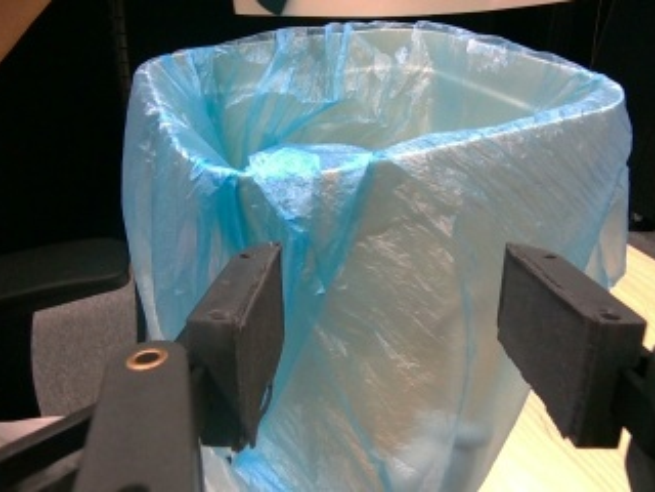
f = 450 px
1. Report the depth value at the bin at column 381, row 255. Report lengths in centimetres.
12.4
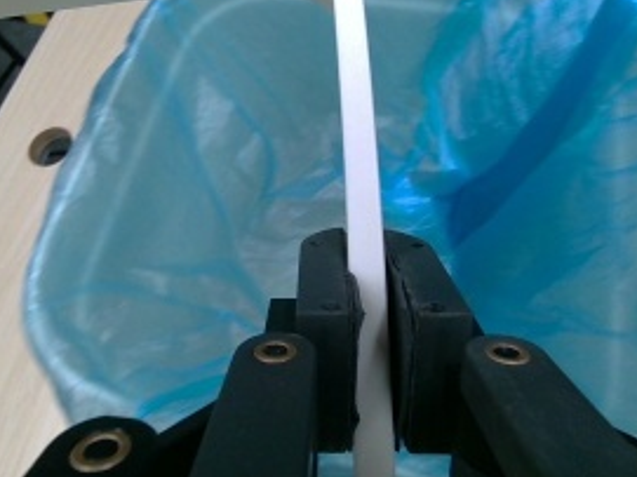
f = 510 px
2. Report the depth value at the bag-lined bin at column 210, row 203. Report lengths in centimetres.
21.1
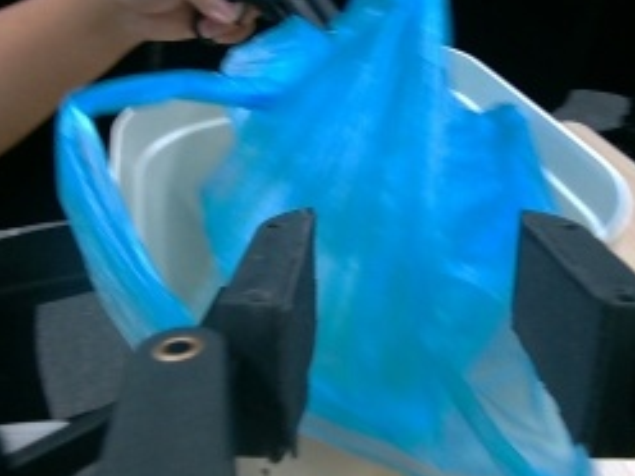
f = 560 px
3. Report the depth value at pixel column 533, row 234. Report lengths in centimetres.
9.0
